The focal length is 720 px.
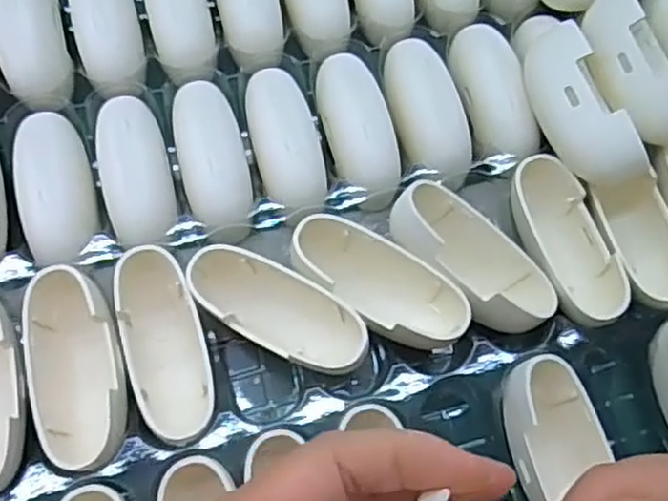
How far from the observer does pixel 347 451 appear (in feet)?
0.65

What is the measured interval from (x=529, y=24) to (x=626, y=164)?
91 mm

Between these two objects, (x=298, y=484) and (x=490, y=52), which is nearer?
(x=298, y=484)

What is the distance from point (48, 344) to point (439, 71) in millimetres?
190

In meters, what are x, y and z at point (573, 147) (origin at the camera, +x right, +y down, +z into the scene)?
(0.092, -0.040, 0.274)

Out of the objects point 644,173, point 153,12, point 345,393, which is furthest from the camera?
point 153,12

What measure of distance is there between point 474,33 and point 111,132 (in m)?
0.16

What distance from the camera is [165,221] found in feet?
0.90

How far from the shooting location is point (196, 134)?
28.5cm

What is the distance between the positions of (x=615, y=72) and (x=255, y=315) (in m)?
0.17

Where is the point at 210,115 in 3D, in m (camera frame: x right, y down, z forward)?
(-0.049, -0.054, 0.288)

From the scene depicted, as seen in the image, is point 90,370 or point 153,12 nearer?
point 90,370

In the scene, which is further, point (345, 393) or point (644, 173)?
point (644, 173)

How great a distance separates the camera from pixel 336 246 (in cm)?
27.6

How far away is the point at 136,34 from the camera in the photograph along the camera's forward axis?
0.32 m

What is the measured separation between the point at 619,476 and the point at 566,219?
14.1cm

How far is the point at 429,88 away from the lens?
1.001 feet

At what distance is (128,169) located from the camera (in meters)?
0.28

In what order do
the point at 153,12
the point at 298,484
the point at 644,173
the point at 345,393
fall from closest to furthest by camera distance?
the point at 298,484
the point at 345,393
the point at 644,173
the point at 153,12

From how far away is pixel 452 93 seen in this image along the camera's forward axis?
302 mm

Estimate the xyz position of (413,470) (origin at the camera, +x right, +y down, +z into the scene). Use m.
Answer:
(0.022, 0.060, 0.197)

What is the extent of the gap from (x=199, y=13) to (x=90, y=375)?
0.16 m

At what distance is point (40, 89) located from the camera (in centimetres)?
30.3
